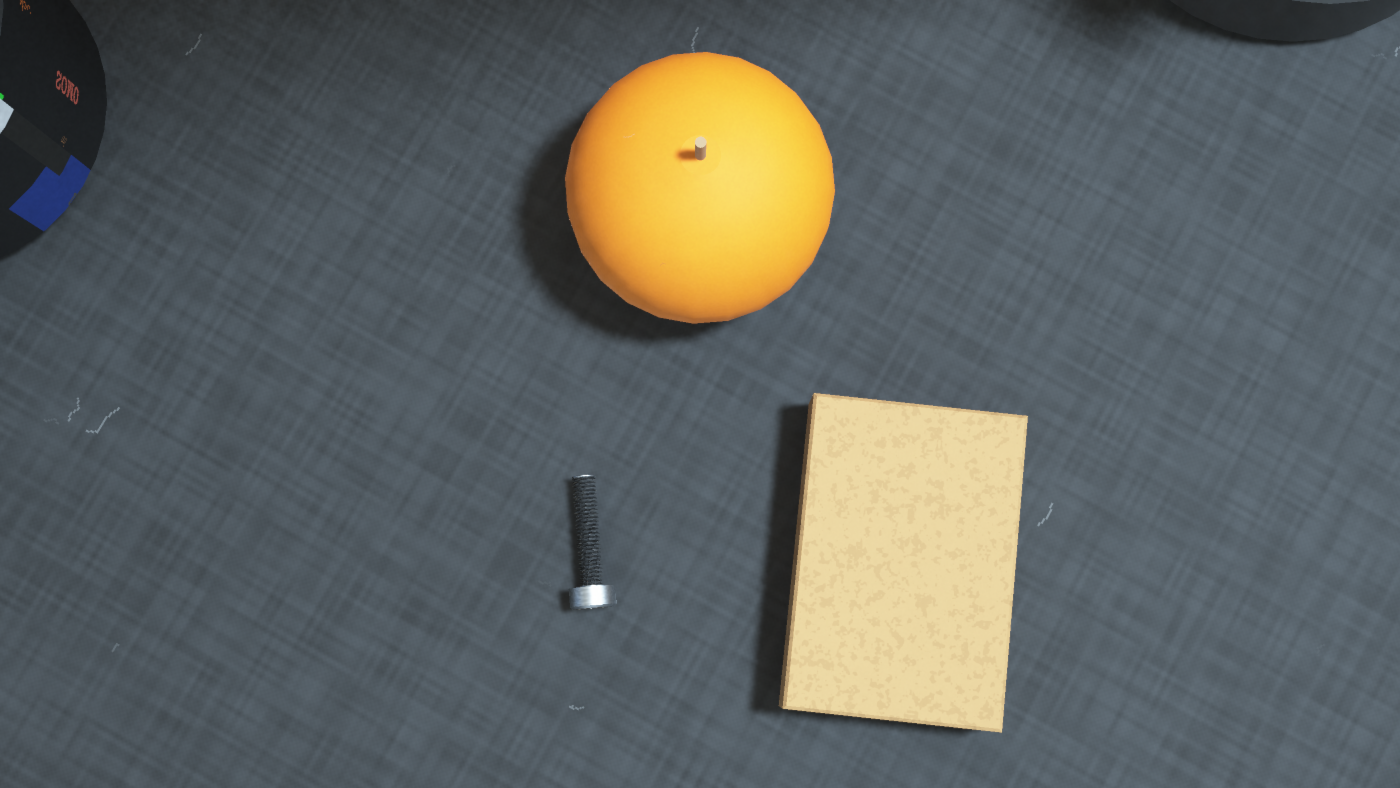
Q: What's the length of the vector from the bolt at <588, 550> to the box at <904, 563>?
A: Looks like 7.7 cm.
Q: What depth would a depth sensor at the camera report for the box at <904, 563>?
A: I'd say 41.9 cm.
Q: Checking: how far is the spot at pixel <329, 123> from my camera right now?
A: Its depth is about 45.5 cm.
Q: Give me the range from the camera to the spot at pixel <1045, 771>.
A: 43.2 cm or so.
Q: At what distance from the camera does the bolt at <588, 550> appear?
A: Approximately 43.2 cm.
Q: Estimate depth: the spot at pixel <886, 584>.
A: 41.9 cm or so.
